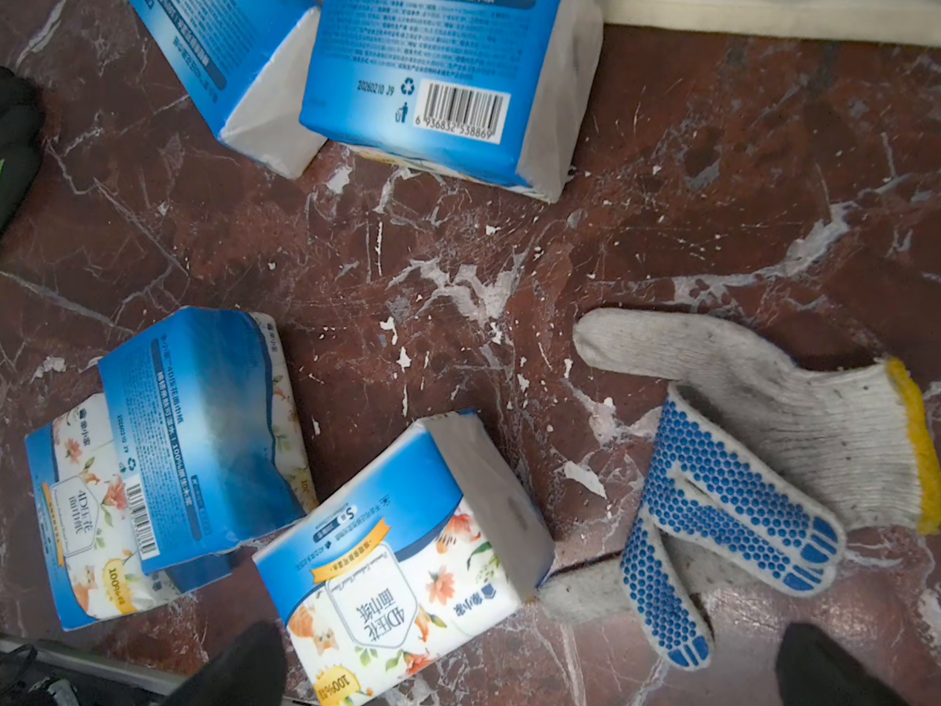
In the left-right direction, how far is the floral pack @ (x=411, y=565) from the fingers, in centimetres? 6 centimetres to the left.
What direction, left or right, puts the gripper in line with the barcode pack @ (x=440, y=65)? Left.
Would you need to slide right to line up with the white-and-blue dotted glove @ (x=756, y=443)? Yes.
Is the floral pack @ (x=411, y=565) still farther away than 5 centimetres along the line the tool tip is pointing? Yes.
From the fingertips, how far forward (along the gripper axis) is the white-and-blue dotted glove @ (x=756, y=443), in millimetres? 135 millimetres.
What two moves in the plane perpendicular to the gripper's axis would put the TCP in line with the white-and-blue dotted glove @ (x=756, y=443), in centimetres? 11 centimetres to the right / 5 centimetres down.
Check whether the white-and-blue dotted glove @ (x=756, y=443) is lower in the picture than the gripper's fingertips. No.
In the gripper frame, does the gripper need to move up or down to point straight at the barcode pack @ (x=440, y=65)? Up.
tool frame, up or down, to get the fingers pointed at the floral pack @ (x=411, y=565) Down.
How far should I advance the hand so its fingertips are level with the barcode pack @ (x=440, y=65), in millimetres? 197 millimetres.
